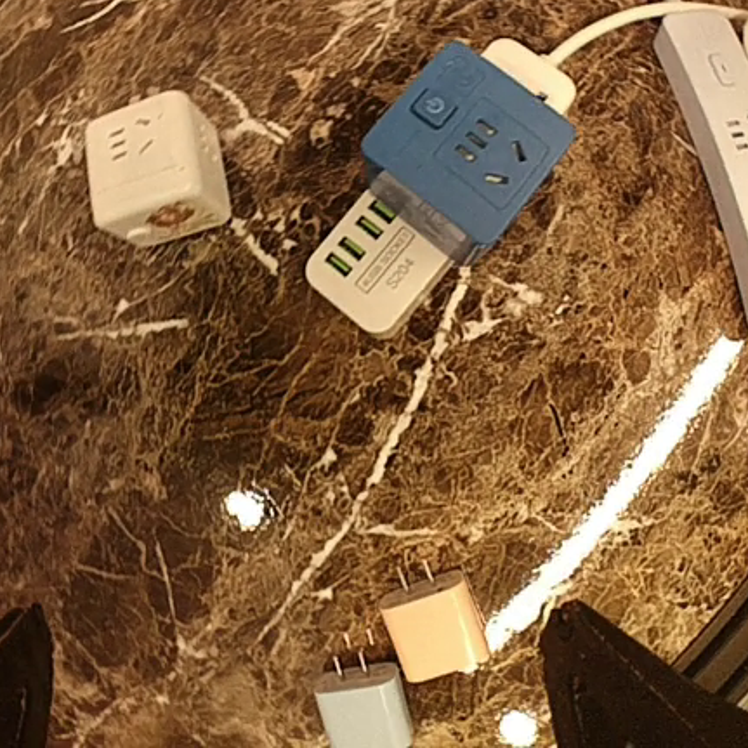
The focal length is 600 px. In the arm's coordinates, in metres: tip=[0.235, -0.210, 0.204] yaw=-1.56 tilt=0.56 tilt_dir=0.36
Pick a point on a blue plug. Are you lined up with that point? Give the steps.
Blue plug: at (465, 148)
Where the gripper would land: (388, 485)
Offset right in the picture ≈ 0.039 m
Offset up in the picture ≈ 0.128 m
Picture right, in the arm's axes = (cos(yaw), sin(yaw)) = (cos(-1.56), sin(-1.56)) = (0.011, -1.000)
Picture up, in the arm's axes = (-sin(yaw), cos(yaw)) = (1.000, 0.011)
Move = offset right × picture right + offset up × picture up = 0.039 × (0.011, -1.000) + 0.128 × (1.000, 0.011) = (0.128, -0.038) m
New position = tip + move = (0.235, -0.210) + (0.128, -0.038) = (0.363, -0.248) m
Distance to move = √(0.128² + (-0.038)²) = 0.134 m
Lined up (within 0.02 m)? 0.134 ≥ 0.02, so no
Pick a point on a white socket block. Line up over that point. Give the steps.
White socket block: at (153, 150)
Where the gripper would land: (388, 485)
Offset right in the picture ≈ -0.096 m
Offset up in the picture ≈ 0.157 m
Picture right, in the arm's axes = (cos(yaw), sin(yaw)) = (cos(-1.56), sin(-1.56)) = (0.011, -1.000)
Picture up, in the arm's axes = (-sin(yaw), cos(yaw)) = (1.000, 0.011)
Move = offset right × picture right + offset up × picture up = -0.096 × (0.011, -1.000) + 0.157 × (1.000, 0.011) = (0.156, 0.098) m
New position = tip + move = (0.235, -0.210) + (0.156, 0.098) = (0.391, -0.112) m
Distance to move = √(0.156² + 0.098²) = 0.184 m
Already lined up (within 0.02 m)? 0.184 ≥ 0.02, so no
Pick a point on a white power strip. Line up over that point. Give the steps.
White power strip: at (740, 141)
Where the gripper would land: (388, 485)
Offset right in the picture ≈ 0.190 m
Offset up in the picture ≈ 0.158 m
Picture right, in the arm's axes = (cos(yaw), sin(yaw)) = (cos(-1.56), sin(-1.56)) = (0.011, -1.000)
Picture up, in the arm's axes = (-sin(yaw), cos(yaw)) = (1.000, 0.011)
Move = offset right × picture right + offset up × picture up = 0.190 × (0.011, -1.000) + 0.158 × (1.000, 0.011) = (0.160, -0.188) m
New position = tip + move = (0.235, -0.210) + (0.160, -0.188) = (0.395, -0.398) m
Distance to move = √(0.160² + (-0.188)²) = 0.247 m
Already lined up (within 0.02 m)? 0.247 ≥ 0.02, so no
